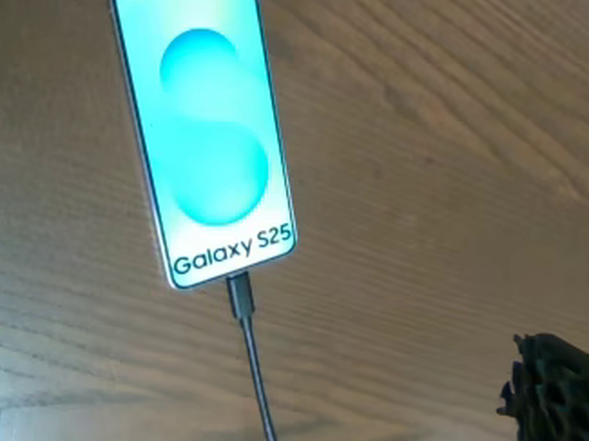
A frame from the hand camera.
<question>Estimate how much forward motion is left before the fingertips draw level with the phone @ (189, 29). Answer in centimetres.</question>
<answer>Approx. 19.5 centimetres.</answer>
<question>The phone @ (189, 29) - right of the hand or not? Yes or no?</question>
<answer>No.</answer>
